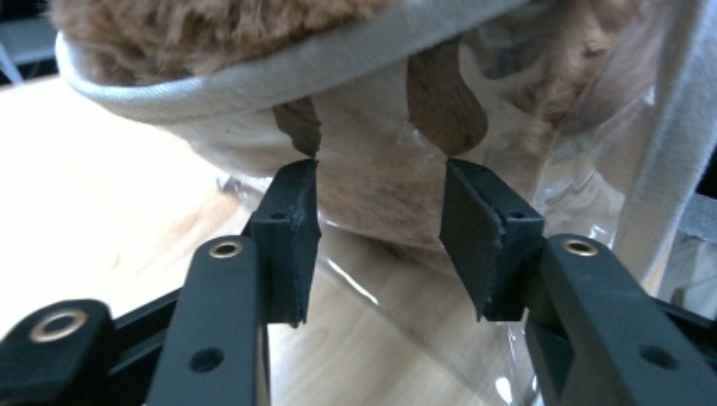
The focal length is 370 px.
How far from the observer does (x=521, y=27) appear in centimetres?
10.0

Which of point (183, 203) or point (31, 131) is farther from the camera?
point (31, 131)

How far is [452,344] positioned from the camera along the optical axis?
0.188 m

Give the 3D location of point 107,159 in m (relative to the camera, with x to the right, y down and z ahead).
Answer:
(-0.211, -0.037, 0.306)

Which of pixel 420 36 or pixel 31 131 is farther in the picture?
pixel 31 131

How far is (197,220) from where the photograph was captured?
25.2 centimetres

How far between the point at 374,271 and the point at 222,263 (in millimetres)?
159

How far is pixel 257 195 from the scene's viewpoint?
0.275 metres

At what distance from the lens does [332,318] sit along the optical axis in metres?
0.198

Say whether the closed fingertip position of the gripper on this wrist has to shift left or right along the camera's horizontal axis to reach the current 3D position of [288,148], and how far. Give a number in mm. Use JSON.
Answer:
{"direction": "left", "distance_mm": 29}

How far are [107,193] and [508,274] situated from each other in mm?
291

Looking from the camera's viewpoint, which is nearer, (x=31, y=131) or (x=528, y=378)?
(x=528, y=378)

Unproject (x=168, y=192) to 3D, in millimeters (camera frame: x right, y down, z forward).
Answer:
(-143, -9, 274)

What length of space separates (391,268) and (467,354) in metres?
0.065

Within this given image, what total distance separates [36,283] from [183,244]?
0.261 ft

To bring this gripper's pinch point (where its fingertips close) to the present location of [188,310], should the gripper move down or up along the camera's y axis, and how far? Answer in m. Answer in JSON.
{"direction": "down", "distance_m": 0.022}

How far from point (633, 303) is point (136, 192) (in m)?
0.302

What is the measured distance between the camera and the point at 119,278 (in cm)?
21.3

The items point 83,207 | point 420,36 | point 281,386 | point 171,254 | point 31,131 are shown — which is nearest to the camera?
point 420,36

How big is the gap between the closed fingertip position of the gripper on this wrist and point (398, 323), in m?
0.114

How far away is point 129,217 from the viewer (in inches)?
9.96

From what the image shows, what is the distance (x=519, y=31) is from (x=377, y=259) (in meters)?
0.157

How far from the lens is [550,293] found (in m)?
0.072

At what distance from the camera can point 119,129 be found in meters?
0.343

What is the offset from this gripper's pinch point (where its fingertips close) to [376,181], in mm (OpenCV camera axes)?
(3, -4, 43)

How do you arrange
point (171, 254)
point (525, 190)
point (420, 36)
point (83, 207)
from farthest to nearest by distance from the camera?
1. point (83, 207)
2. point (171, 254)
3. point (525, 190)
4. point (420, 36)

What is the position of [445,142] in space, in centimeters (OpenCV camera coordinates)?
(2.8, -1.9, 11.6)
